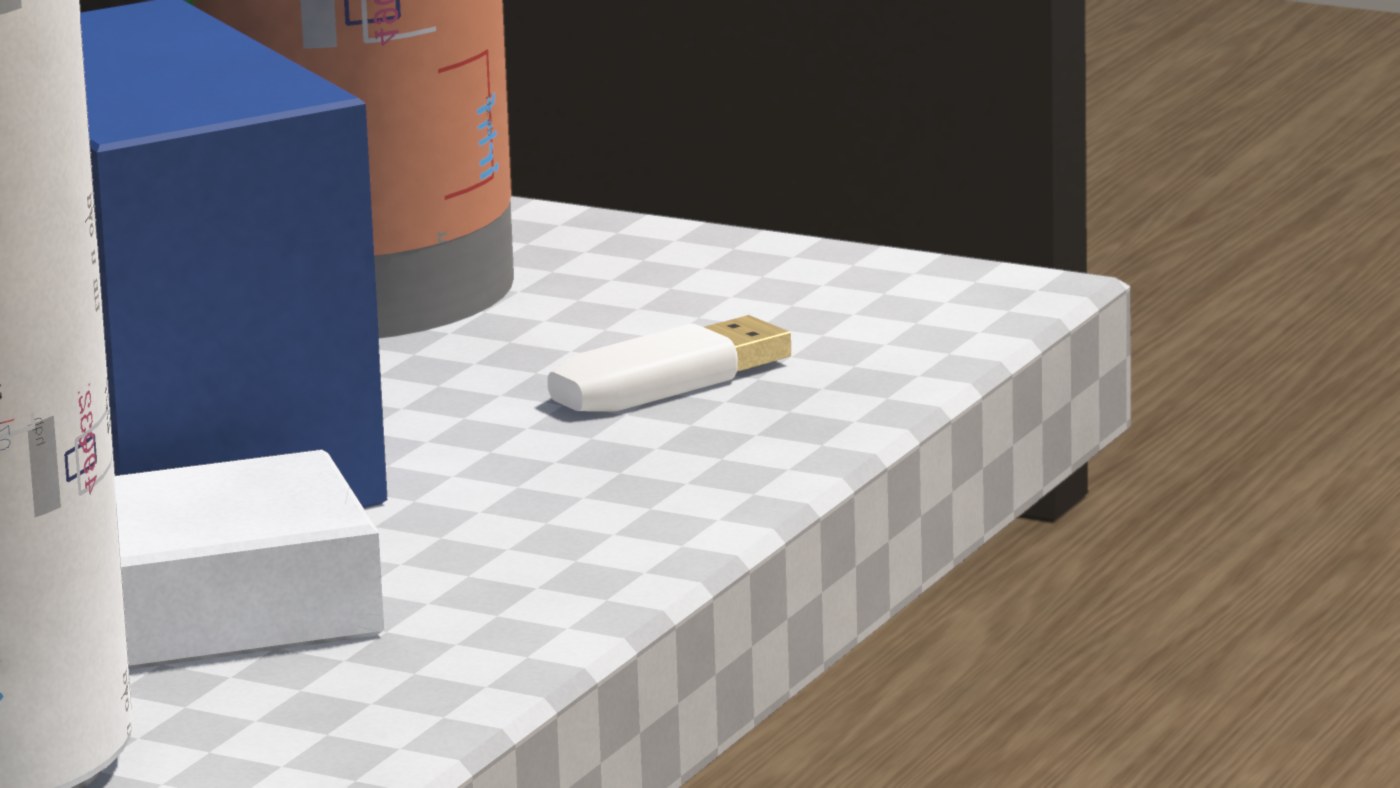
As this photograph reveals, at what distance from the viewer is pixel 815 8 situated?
2.986 metres

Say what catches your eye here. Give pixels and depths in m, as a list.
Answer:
- block [245, 559]: 0.746 m

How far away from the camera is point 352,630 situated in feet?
2.475

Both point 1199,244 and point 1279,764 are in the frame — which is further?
point 1199,244

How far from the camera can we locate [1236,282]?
342.6 cm

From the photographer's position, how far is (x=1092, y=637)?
286.0cm

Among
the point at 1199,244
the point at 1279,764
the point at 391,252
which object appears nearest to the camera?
the point at 391,252

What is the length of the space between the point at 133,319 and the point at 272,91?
4.2 centimetres

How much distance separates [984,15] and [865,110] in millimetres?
101

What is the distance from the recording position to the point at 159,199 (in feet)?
2.534

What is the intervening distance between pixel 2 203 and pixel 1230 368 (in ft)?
8.642

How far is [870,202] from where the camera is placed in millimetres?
3010

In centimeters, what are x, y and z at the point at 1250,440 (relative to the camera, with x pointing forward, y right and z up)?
(314.4, 33.6, -2.8)

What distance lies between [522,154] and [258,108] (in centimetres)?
233.7

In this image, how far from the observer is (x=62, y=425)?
2.245 feet

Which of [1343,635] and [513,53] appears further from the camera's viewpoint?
[513,53]

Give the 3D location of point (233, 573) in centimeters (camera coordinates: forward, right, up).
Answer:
(74.6, -6.8, -2.6)

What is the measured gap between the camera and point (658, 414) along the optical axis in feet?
2.762
